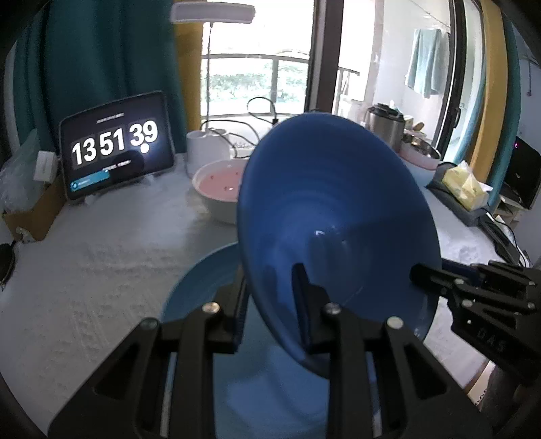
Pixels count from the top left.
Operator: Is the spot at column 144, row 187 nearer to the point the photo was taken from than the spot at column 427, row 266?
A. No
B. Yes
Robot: A
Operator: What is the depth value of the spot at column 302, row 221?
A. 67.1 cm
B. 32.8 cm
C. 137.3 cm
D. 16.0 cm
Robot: D
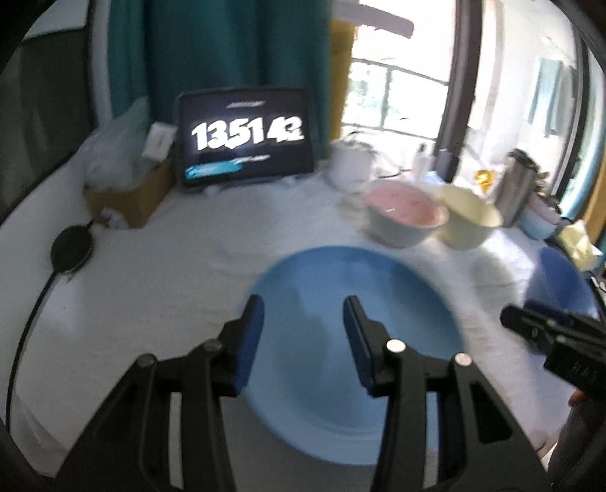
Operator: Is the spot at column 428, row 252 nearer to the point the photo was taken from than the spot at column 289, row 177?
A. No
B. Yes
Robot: B
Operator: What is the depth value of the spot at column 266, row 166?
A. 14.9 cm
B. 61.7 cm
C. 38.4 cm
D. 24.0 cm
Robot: C
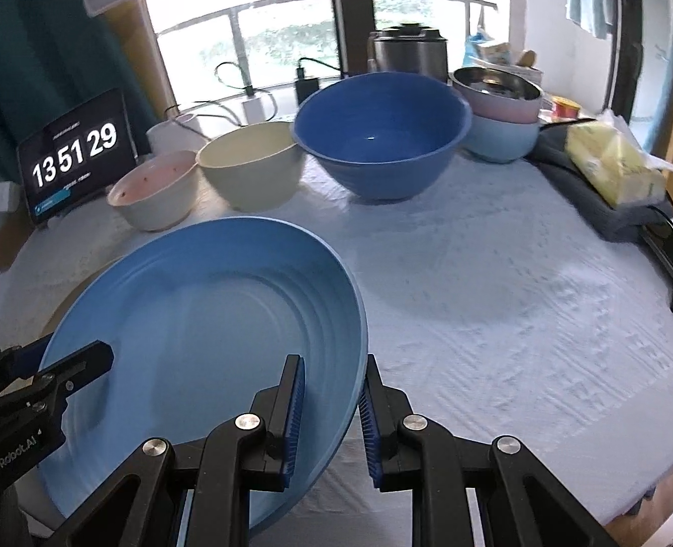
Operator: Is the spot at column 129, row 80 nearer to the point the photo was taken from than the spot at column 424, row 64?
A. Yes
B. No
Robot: B
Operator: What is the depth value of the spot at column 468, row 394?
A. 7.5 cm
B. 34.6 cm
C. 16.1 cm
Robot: C
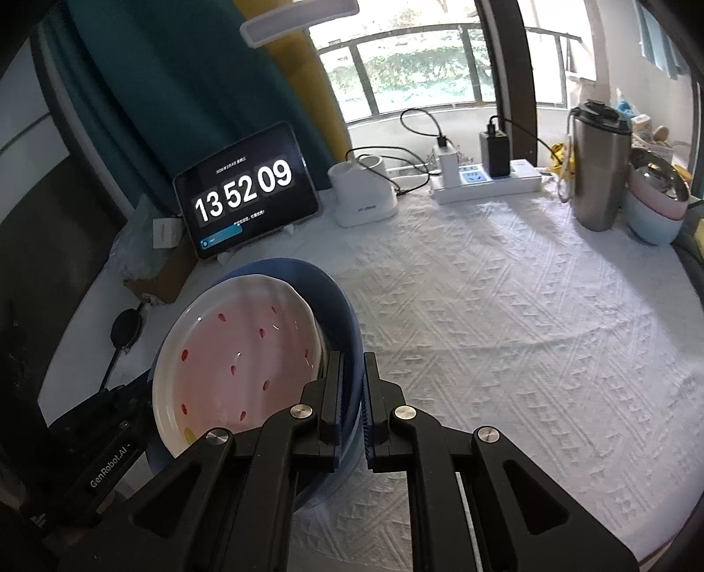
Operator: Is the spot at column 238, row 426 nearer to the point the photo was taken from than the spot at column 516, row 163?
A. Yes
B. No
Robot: A
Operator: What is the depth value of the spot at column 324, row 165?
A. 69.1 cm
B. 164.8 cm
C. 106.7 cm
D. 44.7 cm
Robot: D
